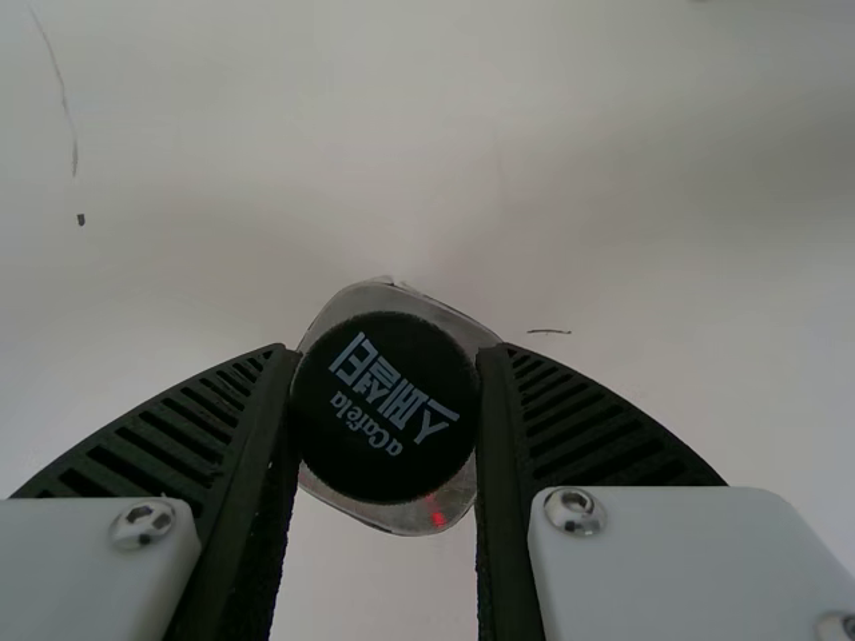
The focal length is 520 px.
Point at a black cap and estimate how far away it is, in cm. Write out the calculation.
Location: (384, 393)
Opposite edges: (384, 311), (384, 502)
Apparent size = 502 - 311 = 191 px
Physical size ≈ 3.9 cm
Distance from the camera = focal length * physical size / apparent size = 520 * 3.9 / 191 = 10.6 cm
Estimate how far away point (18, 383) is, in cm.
26.4
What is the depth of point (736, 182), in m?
0.287
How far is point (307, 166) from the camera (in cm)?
28.5
